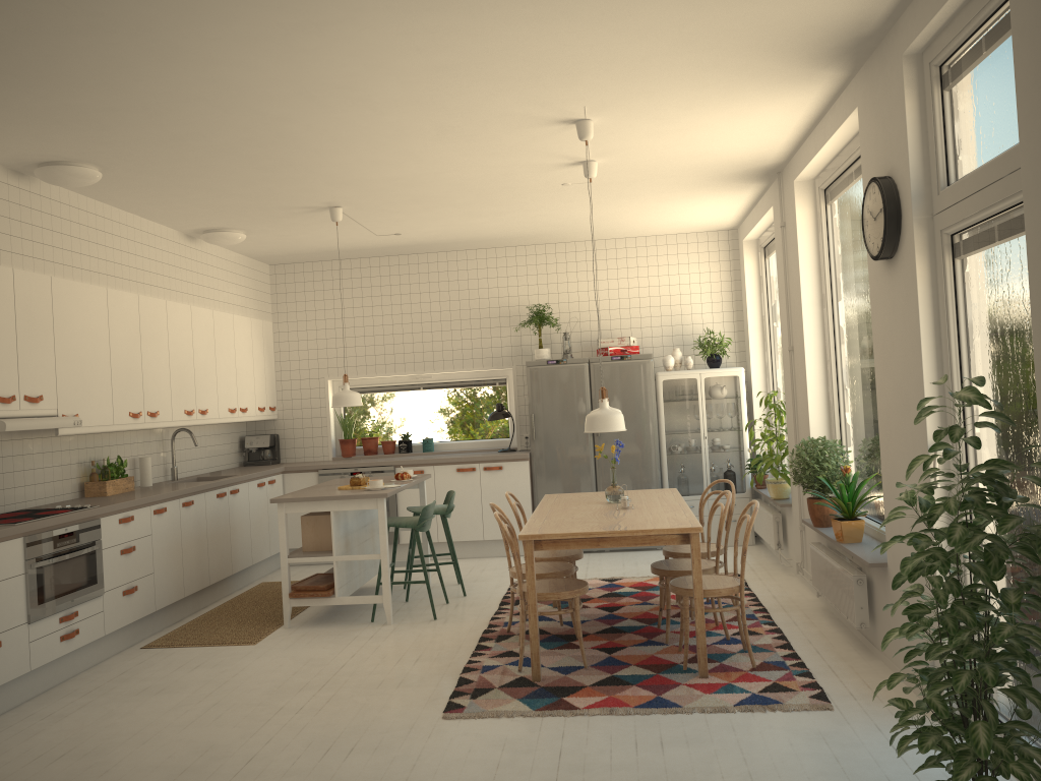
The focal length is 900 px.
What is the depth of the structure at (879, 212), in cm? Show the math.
Endpoints: (881, 176), (881, 259)
Physical size: about 37.2 cm
Apparent size = 259 - 176 = 83 px
Depth = focal length * physical size / apparent size = 900 * 37.2 / 83 = 403.4 cm
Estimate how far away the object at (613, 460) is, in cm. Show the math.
Endpoints: (615, 440), (616, 502)
Physical size: about 37.9 cm
Apparent size = sqrt((616 - 615)^2 + (502 - 440)^2) = 62 px
Depth = focal length * physical size / apparent size = 900 * 37.9 / 62 = 550.2 cm
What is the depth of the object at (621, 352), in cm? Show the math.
Endpoints: (596, 352), (640, 350)
Physical size: about 40.4 cm
Apparent size = sqrt((640 - 596)^2 + (352 - 350)^2) = 44 px
Depth = focal length * physical size / apparent size = 900 * 40.4 / 44 = 826.4 cm
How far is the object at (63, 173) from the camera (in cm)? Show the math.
Endpoints: (33, 172), (101, 178)
Physical size: about 38.9 cm
Apparent size = sqrt((101 - 33)^2 + (178 - 172)^2) = 68 px
Depth = focal length * physical size / apparent size = 900 * 38.9 / 68 = 514.9 cm
